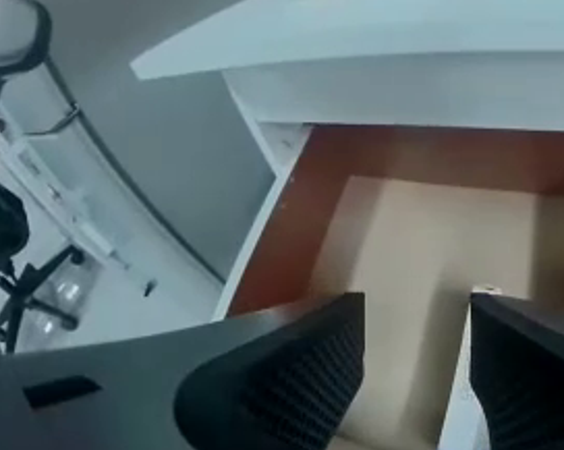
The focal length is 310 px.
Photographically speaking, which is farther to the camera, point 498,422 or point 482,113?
point 482,113

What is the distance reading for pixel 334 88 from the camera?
0.187m

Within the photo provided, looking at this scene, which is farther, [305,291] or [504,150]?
[305,291]

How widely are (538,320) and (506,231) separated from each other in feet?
0.767

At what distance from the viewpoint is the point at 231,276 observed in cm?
28.7

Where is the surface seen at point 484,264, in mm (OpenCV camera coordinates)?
(177, 46, 252)

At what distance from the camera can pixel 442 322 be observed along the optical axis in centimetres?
25.9

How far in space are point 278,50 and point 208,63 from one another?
5.0cm

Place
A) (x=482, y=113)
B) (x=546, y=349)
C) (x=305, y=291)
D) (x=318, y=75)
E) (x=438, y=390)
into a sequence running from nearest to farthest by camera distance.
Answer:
(x=546, y=349) → (x=482, y=113) → (x=318, y=75) → (x=438, y=390) → (x=305, y=291)

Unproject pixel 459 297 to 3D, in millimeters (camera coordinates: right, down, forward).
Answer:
(150, 73, 257)

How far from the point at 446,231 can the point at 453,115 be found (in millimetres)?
162

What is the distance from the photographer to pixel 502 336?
7.2cm

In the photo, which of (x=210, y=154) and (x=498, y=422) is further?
(x=210, y=154)

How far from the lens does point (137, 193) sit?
1.988ft

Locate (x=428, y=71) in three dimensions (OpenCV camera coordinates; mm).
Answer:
(72, -80, 139)

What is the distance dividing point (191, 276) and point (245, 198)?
8.61 inches

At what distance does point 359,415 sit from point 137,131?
0.549 meters

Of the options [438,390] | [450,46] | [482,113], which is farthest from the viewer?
[438,390]

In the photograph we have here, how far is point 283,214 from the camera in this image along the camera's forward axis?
30.4 centimetres

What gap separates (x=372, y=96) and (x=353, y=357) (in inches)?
5.63

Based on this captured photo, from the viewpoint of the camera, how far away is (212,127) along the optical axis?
0.704 meters

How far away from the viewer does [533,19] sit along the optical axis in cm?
5.8

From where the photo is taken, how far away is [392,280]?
30.1 cm
